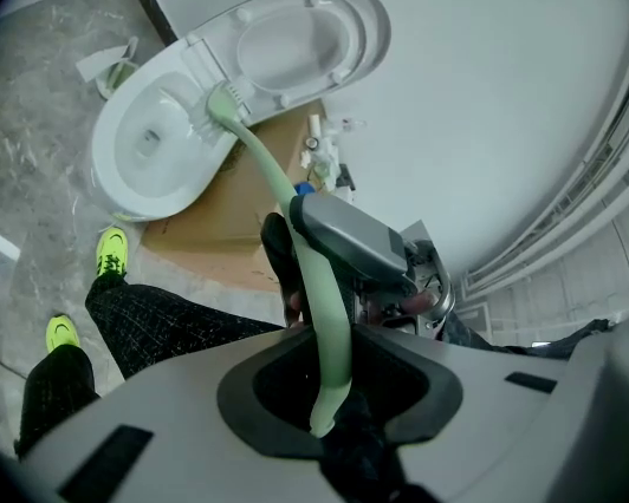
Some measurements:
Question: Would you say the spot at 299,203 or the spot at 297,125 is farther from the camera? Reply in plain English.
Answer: Seen from the camera, of the spot at 299,203 and the spot at 297,125 the further one is the spot at 297,125.

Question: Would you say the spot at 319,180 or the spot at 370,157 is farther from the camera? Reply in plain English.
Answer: Seen from the camera, of the spot at 319,180 and the spot at 370,157 the further one is the spot at 370,157.

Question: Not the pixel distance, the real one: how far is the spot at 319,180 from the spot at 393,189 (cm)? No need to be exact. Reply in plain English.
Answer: Taking depth into account, the spot at 319,180 and the spot at 393,189 are 72 centimetres apart.

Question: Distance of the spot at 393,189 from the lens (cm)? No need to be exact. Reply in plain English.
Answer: The estimated depth of the spot at 393,189 from the camera is 121 centimetres.

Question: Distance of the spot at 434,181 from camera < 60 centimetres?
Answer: No.

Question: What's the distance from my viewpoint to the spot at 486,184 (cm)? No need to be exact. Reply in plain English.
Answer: The distance from the camera to the spot at 486,184 comes out to 99 centimetres.

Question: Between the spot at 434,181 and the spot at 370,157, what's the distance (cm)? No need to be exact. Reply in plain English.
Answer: Straight-line distance, the spot at 434,181 to the spot at 370,157: 55 centimetres.

